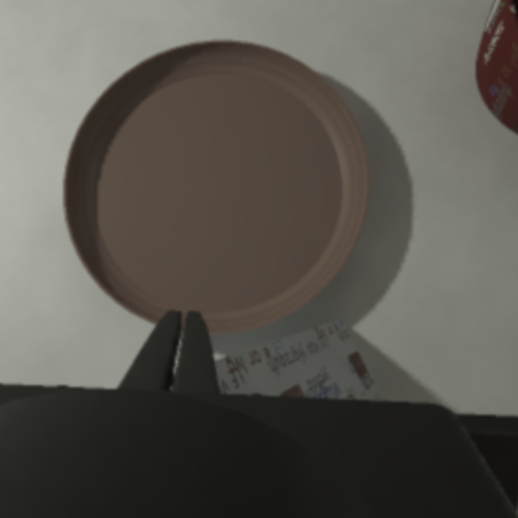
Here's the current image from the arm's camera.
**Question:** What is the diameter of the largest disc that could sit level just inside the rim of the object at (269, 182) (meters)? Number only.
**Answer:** 0.16

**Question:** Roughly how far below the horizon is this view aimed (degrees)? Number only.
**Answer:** 79

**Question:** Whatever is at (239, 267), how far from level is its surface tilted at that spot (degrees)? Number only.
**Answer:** 0

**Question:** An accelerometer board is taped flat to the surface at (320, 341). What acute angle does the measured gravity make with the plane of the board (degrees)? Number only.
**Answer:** 22

